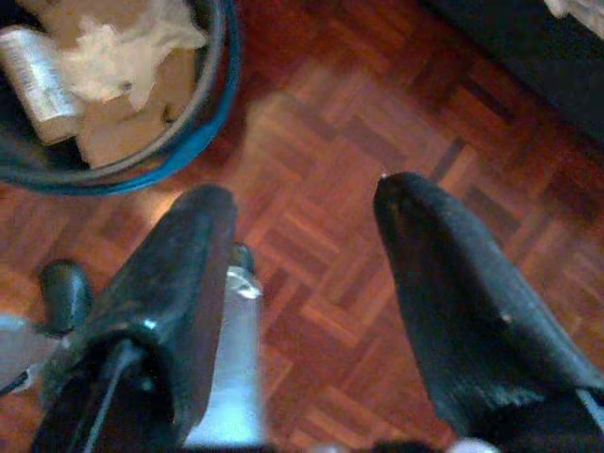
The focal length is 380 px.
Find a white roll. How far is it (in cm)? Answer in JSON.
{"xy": [37, 79], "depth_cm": 45.7}
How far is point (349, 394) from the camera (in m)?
0.694
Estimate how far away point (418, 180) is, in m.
0.085
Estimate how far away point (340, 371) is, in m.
0.687
